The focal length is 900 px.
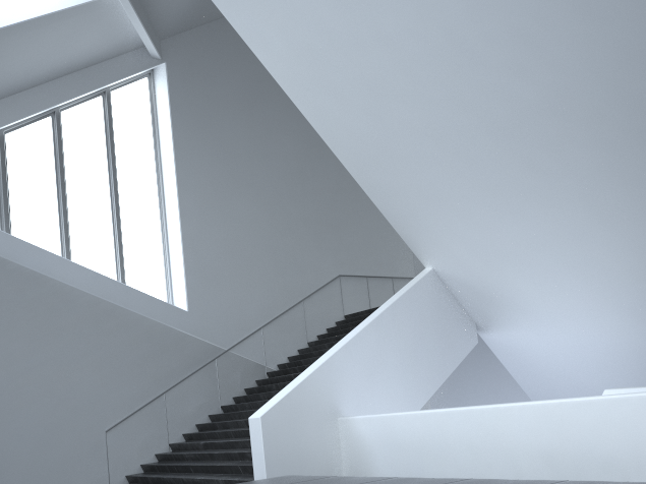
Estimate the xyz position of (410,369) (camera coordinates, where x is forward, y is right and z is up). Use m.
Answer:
(16.23, 1.59, -2.32)

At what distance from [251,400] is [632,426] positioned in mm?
12192

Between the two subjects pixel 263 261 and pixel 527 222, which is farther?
pixel 263 261

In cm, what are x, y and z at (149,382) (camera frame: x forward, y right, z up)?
(1938, -369, -300)

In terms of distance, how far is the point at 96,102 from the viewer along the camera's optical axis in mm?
20625

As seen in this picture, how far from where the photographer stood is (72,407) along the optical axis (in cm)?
1800

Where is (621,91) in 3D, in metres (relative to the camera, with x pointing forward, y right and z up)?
(9.76, 3.26, 1.66)

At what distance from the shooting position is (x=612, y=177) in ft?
36.8

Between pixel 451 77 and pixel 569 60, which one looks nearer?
pixel 569 60

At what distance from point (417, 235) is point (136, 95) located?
8397mm

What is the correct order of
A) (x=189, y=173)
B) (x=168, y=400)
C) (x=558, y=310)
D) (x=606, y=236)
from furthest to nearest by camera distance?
1. (x=189, y=173)
2. (x=168, y=400)
3. (x=558, y=310)
4. (x=606, y=236)

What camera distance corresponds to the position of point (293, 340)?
74.5ft

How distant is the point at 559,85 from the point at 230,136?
43.2 feet

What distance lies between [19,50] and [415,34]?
364 inches

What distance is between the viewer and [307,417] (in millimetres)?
13493

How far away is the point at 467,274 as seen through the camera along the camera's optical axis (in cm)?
1680

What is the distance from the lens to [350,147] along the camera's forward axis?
50.1 ft

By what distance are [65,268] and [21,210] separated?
1.51 meters

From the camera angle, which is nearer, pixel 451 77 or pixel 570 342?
pixel 451 77

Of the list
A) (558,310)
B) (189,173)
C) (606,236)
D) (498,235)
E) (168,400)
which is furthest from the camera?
(189,173)

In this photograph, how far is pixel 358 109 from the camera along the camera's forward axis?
45.7ft

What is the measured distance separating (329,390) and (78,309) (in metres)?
6.79

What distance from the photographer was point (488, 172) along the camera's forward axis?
42.9 feet
